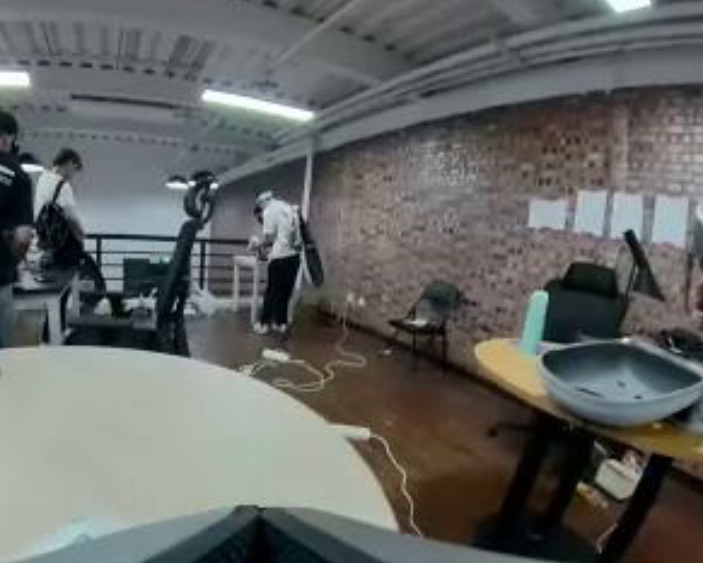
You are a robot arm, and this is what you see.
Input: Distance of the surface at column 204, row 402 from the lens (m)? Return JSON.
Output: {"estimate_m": 0.54}
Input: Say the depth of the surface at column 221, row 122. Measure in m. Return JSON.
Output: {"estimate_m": 4.61}
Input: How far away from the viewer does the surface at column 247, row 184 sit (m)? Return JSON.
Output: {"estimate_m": 5.16}
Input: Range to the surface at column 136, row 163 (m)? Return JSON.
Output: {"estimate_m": 4.42}
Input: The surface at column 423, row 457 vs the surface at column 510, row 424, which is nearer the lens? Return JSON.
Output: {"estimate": "surface at column 423, row 457"}
